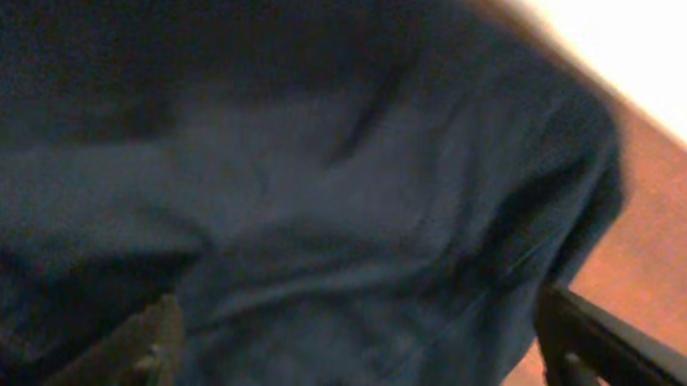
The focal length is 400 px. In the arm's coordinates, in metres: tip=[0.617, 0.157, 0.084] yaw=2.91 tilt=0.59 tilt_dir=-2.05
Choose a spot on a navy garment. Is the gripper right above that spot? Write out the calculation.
Navy garment: at (270, 140)
Where the gripper would land: (326, 257)
Offset right in the image ≈ -0.027 m
Offset up in the image ≈ 0.055 m
Image right, in the arm's axes = (cos(yaw), sin(yaw)) = (cos(2.91), sin(2.91)) = (-0.973, 0.230)
Image up, in the arm's axes = (-sin(yaw), cos(yaw)) = (-0.230, -0.973)
Move = offset right · image right + offset up · image up = -0.027 · (-0.973, 0.230) + 0.055 · (-0.230, -0.973) = (0.014, -0.060) m
New position = tip + move = (0.617, 0.157) + (0.014, -0.060) = (0.631, 0.097) m
Distance to move = √(0.014² + (-0.060)²) = 0.062 m
Lined up (within 0.02 m)? 0.062 ≥ 0.02, so no
